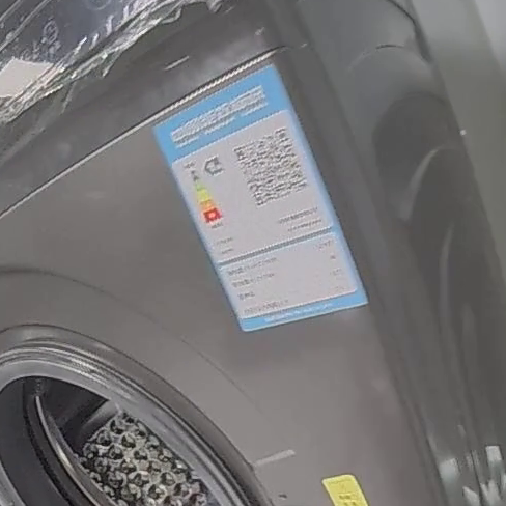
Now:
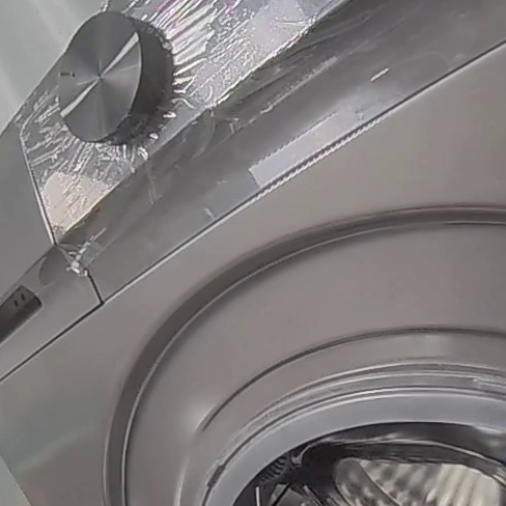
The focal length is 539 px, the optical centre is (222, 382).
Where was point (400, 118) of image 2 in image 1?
[9, 217]
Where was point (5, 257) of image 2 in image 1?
out of view
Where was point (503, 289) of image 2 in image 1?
[76, 314]
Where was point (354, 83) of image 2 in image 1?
out of view
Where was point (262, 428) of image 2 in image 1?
out of view
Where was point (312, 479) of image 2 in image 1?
hidden
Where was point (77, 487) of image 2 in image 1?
out of view
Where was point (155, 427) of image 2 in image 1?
out of view
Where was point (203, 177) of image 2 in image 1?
out of view
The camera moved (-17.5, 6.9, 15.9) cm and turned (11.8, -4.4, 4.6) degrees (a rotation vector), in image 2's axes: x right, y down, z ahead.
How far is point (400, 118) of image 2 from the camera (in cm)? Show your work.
In image 1: (9, 217)
Lens distortion: too large to triangulate
Estimated depth ≈ 17.5 cm
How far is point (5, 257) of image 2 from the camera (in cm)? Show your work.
In image 1: out of view, so can't triangulate
Estimated depth ≈ 30.7 cm
